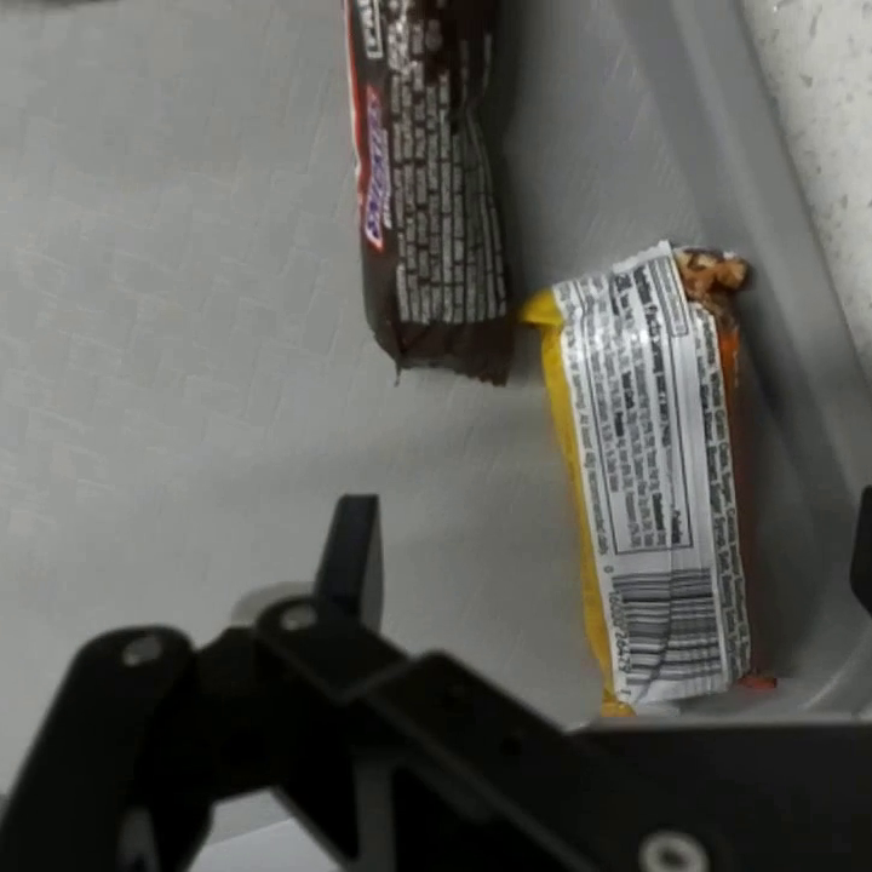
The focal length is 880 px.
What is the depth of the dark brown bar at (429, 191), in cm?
19.3
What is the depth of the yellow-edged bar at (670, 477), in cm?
22.0
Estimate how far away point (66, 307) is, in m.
0.224
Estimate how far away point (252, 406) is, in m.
0.230
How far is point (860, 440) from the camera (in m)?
0.205
